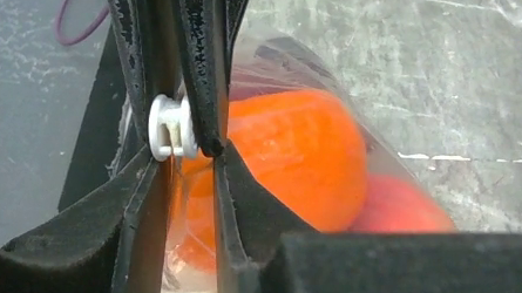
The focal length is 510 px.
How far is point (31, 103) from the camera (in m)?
0.55
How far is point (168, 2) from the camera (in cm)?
11.3
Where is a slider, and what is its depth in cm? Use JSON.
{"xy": [170, 128], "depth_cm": 11.7}
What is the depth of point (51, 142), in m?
0.51
